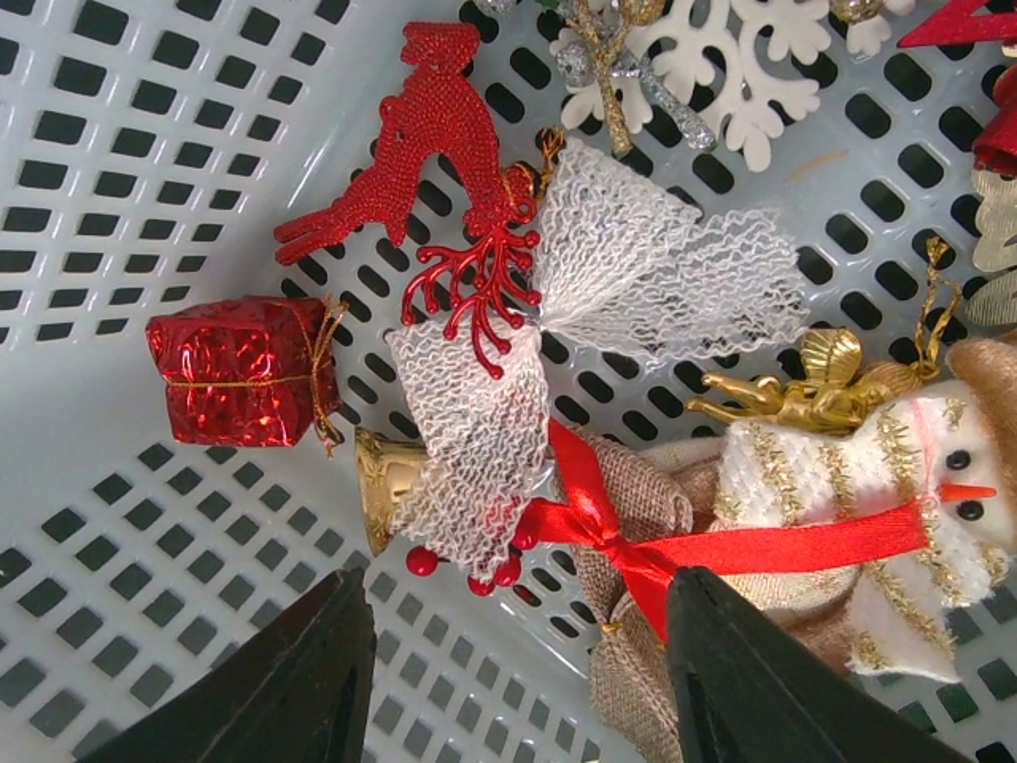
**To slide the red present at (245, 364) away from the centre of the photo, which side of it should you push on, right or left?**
right

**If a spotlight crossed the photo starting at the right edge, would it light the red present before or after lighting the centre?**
after

